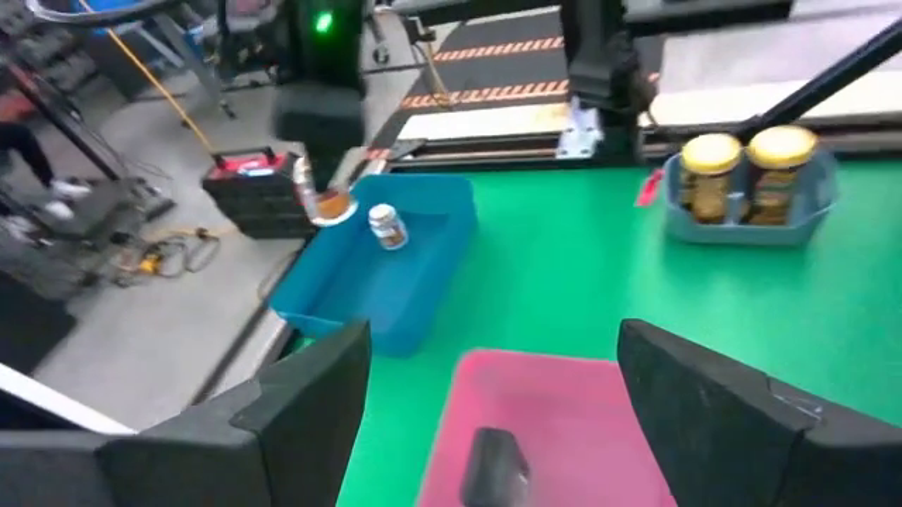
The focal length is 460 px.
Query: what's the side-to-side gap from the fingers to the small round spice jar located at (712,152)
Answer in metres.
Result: 0.245 m to the right.
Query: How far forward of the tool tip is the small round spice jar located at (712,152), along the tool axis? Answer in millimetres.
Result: 365 mm.
